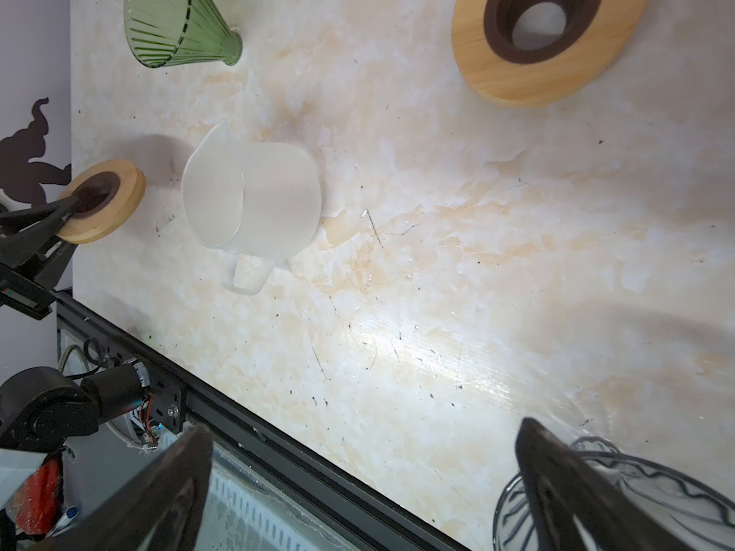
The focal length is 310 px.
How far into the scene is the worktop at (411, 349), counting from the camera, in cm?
26.5
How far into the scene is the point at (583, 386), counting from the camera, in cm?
21.1
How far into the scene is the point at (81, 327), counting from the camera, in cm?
55.2
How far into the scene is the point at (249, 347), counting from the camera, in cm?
35.7
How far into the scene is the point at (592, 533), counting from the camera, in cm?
6.8
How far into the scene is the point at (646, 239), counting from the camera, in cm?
18.6
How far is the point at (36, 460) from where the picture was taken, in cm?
34.5
